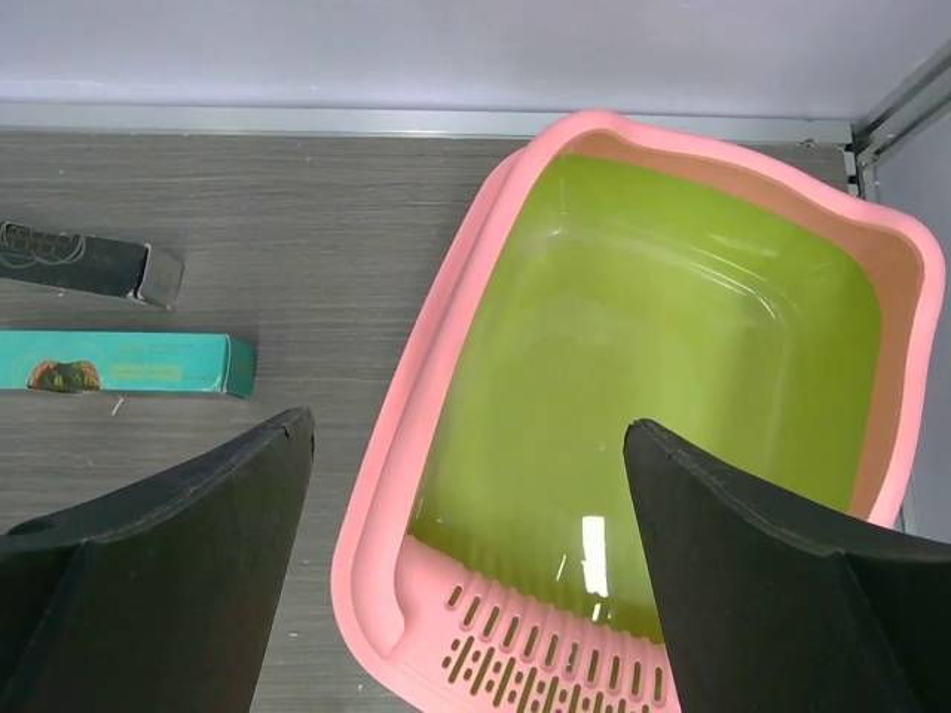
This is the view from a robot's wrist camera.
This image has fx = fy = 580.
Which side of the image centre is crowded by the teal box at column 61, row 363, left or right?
Left.

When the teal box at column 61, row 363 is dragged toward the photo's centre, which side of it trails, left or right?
Left.

